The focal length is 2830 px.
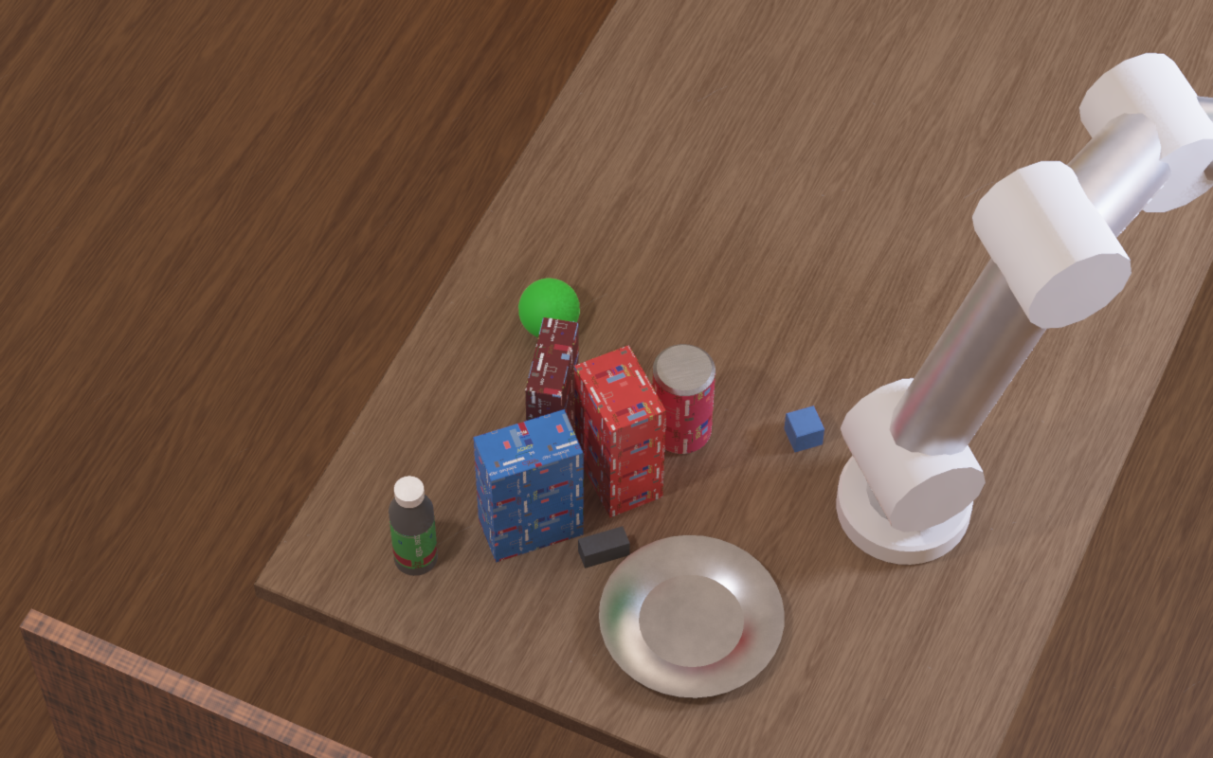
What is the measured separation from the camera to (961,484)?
289.8cm

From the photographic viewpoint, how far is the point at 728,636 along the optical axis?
2.93 meters

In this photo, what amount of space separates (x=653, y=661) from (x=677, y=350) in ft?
1.09

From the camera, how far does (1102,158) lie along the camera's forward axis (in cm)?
274.2

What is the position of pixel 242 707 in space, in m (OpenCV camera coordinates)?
(-0.312, 0.281, 2.423)

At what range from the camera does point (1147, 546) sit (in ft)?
13.29

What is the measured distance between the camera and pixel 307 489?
409.6 centimetres

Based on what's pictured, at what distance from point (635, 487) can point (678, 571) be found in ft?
0.33

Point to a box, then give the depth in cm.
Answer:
[529, 485], 288.1 cm

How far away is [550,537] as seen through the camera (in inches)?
117.36

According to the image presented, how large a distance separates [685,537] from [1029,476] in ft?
1.26

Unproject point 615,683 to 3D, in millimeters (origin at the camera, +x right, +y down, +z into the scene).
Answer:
(9, 313, 2903)

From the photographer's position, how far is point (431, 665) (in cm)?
293.1

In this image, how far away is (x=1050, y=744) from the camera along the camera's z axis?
12.706 feet

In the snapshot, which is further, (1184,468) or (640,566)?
(1184,468)

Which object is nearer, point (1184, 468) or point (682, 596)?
point (682, 596)

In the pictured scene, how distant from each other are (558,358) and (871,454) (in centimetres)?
33.7

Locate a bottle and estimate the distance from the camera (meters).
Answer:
[412,528], 2.894 meters

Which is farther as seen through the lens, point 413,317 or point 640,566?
point 413,317
